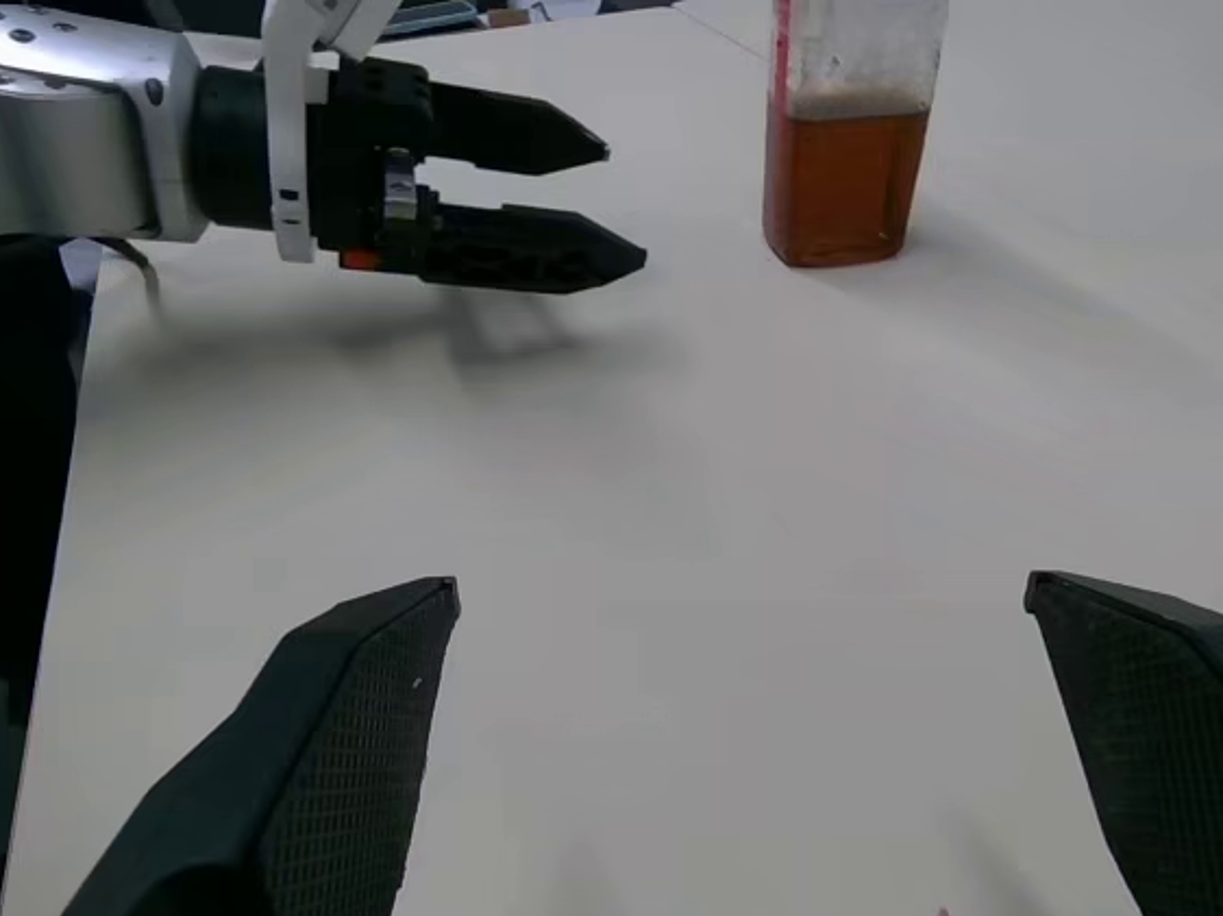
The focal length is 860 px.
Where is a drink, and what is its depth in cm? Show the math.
Position in the image: (841, 175)
Opposite edges: (767, 185), (913, 191)
Apparent size = sqrt((913 - 767)^2 + (191 - 185)^2) = 146 px
Actual size: about 5.7 cm
Depth = focal length * actual size / apparent size = 860 * 5.7 / 146 = 33.6 cm
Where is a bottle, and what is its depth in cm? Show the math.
Position in the image: (856, 64)
Opposite edges: (769, 127), (923, 137)
Apparent size = sqrt((923 - 769)^2 + (137 - 127)^2) = 154 px
Actual size: about 5.9 cm
Depth = focal length * actual size / apparent size = 860 * 5.9 / 154 = 32.9 cm
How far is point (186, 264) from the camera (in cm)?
36.4
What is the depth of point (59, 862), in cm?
17.4
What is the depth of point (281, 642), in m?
0.076
